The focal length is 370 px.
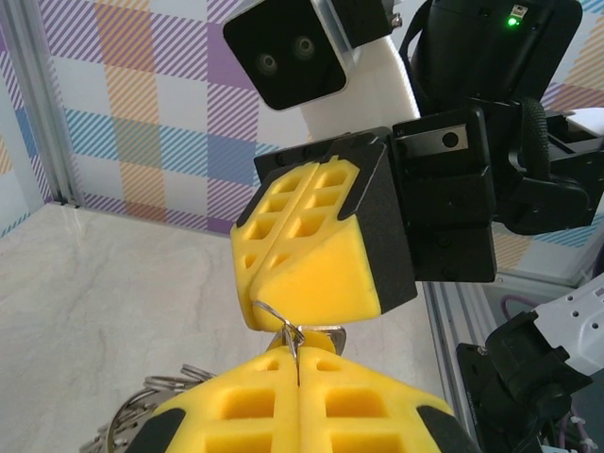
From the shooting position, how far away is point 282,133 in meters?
0.633

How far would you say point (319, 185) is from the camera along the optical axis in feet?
0.428

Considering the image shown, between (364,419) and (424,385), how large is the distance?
0.486 meters

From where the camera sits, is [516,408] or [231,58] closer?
[516,408]

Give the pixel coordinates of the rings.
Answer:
[150,406]

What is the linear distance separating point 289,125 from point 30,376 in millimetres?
495

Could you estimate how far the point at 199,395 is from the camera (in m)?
0.068

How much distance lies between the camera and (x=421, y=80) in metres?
0.196

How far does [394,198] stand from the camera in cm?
12.9

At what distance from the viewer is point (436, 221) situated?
151 millimetres

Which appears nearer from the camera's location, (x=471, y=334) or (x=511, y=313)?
(x=471, y=334)

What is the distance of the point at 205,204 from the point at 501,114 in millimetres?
613

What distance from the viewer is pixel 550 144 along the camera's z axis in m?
0.233

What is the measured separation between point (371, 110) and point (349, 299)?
86mm

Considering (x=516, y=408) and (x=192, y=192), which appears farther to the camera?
(x=192, y=192)

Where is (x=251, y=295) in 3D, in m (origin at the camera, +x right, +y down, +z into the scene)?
(-0.013, 0.019, 0.104)

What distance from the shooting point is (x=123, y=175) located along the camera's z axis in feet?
2.377

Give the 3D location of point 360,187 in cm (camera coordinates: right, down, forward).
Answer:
(2.0, -1.3, 11.5)
